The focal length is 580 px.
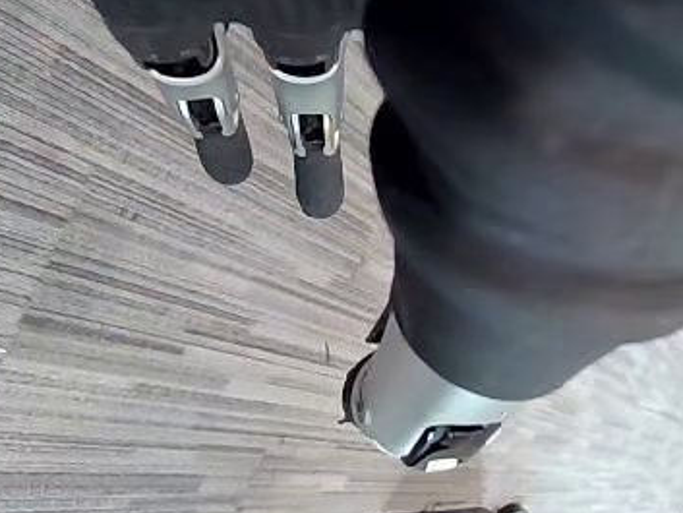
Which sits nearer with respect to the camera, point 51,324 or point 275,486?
point 51,324

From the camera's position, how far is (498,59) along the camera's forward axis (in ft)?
0.21

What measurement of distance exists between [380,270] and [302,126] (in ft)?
2.75

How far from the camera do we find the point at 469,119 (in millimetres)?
68

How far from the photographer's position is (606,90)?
60 mm

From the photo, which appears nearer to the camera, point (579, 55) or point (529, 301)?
point (579, 55)

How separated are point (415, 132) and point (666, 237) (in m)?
0.04

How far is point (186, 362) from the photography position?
32.10 inches

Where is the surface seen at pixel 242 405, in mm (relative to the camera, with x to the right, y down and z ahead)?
(-150, 230, 908)

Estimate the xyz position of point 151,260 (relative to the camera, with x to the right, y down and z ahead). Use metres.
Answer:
(-0.225, 0.007, 0.726)

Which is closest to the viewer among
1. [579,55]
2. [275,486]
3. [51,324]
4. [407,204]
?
[579,55]

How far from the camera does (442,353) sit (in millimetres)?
112

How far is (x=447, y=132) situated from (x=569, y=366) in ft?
0.20

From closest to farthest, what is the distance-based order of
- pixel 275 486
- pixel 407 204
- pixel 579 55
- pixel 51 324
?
pixel 579 55
pixel 407 204
pixel 51 324
pixel 275 486

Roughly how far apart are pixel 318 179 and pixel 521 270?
0.418 ft

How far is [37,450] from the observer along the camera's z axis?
72.5 centimetres

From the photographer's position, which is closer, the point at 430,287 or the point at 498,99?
the point at 498,99

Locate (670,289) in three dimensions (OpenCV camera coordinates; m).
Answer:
(0.048, 0.005, 0.082)

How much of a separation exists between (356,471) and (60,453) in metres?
0.60

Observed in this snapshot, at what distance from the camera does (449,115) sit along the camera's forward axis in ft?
0.23

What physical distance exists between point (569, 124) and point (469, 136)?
0.01 meters

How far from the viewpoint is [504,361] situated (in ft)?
0.34

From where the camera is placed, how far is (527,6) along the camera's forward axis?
6.2 cm
